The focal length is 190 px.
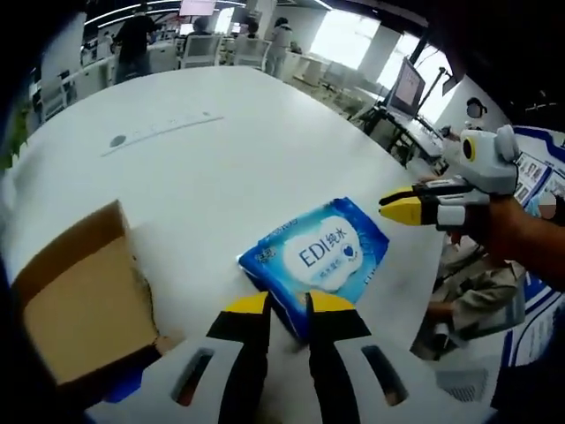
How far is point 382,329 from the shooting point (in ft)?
0.622

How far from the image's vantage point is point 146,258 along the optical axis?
157 millimetres

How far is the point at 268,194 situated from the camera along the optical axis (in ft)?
0.881

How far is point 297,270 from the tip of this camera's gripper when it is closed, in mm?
51

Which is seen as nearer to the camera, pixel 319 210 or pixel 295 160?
pixel 319 210

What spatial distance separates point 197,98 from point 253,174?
34.6cm

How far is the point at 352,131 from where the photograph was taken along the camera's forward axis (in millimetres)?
558

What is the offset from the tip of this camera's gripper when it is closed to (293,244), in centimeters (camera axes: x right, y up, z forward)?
(0.6, 1.6, 6.5)

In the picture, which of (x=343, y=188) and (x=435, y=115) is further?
(x=435, y=115)

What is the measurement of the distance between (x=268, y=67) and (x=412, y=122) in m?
2.990

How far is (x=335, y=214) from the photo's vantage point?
0.789 ft

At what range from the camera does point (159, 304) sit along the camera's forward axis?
0.136 metres

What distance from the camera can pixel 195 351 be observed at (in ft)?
0.134

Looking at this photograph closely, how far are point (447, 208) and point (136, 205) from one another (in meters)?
0.364

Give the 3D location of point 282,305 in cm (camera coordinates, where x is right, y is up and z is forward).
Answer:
(-0.7, -8.5, 15.1)

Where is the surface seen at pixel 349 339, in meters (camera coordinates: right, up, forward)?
(0.025, -0.055, 0.063)

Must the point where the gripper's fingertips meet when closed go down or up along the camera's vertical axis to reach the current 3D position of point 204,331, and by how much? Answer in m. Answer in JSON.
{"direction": "down", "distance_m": 0.067}

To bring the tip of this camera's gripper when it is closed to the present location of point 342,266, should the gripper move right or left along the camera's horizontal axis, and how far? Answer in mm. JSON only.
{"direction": "right", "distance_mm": 61}

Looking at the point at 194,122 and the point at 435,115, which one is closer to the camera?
the point at 194,122

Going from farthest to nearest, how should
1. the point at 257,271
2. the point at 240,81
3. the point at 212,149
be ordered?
the point at 240,81
the point at 212,149
the point at 257,271

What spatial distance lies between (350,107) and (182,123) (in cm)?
229.3

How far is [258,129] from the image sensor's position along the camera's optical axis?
374 mm

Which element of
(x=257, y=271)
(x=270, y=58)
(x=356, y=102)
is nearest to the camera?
(x=257, y=271)

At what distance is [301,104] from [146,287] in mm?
648

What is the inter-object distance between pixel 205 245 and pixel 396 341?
28.7 cm

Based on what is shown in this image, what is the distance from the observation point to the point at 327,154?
0.397 metres

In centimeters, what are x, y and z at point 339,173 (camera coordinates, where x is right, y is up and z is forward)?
(10.1, 7.5, 36.4)
